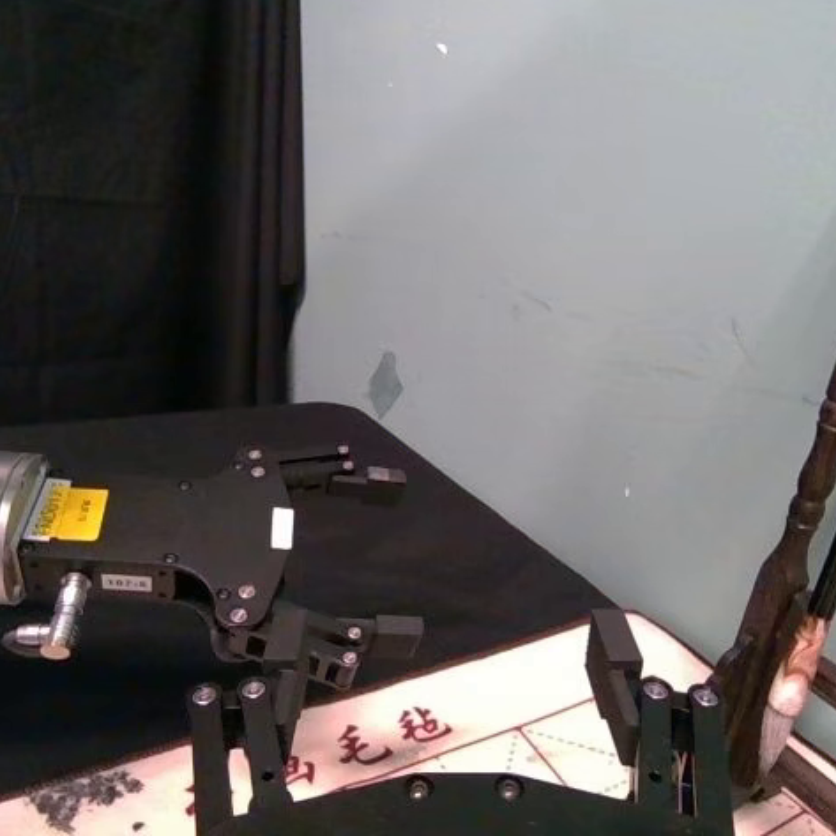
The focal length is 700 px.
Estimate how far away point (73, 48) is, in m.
0.744
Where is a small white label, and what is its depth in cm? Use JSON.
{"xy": [112, 580], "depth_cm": 25.5}
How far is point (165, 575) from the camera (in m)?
0.256
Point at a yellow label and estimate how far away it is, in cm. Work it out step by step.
Pixel: (85, 508)
Opposite edges: (60, 513), (102, 516)
Apparent size = √((102 - 60)² + (516 - 513)²) = 42 px
Actual size ≈ 1.5 cm
Depth = focal length × actual size / apparent size = 700 × 1.5 / 42 = 25.0 cm
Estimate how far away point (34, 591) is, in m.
0.257
